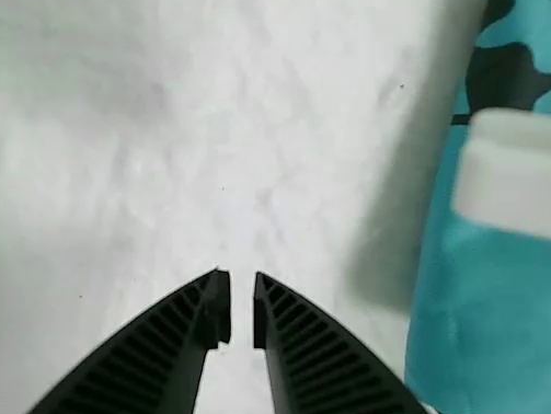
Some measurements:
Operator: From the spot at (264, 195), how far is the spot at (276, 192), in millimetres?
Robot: Approximately 4 millimetres.
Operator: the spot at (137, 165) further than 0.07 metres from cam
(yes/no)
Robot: Yes.
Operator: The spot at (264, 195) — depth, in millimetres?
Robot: Approximately 168 millimetres.
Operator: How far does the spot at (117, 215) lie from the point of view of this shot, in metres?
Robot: Approximately 0.168 metres.
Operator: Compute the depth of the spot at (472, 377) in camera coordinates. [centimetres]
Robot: Approximately 15.9 centimetres.
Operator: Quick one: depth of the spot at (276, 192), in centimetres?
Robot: Approximately 16.8 centimetres.
